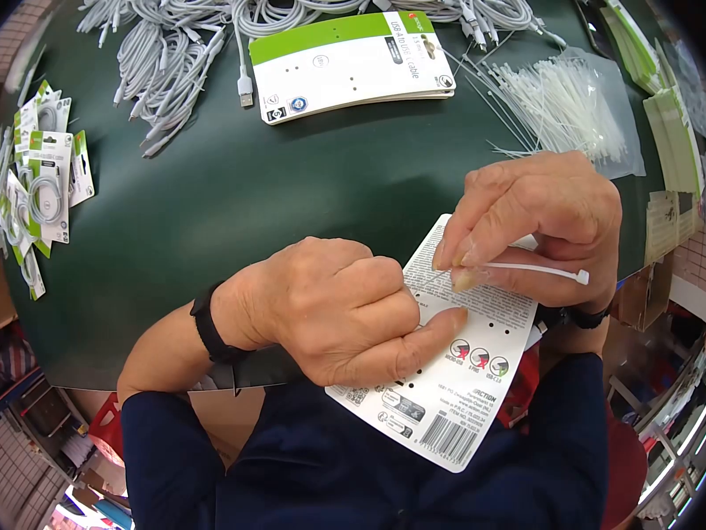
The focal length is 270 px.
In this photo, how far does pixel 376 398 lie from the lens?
0.140 meters

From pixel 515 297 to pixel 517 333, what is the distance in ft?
0.084

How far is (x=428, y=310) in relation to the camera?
16.5cm

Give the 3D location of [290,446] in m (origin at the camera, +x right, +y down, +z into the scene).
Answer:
(-0.053, 0.159, 0.197)

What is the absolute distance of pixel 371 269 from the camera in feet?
0.460

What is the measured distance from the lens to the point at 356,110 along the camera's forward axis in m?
0.228

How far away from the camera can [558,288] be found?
4.34 inches

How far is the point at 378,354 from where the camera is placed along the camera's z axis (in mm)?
131

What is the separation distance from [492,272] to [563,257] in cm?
4.0

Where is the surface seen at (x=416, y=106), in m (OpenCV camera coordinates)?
(0.064, -0.155, 0.231)

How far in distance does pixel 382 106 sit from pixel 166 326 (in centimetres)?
29.3

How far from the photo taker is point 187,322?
0.199 meters

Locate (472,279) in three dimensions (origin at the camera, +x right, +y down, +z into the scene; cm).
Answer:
(5.6, 0.6, 12.0)

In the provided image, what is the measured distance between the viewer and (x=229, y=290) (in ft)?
0.623

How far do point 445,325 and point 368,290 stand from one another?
1.84 inches

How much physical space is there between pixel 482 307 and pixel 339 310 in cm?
9.0

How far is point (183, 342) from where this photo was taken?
0.655 feet
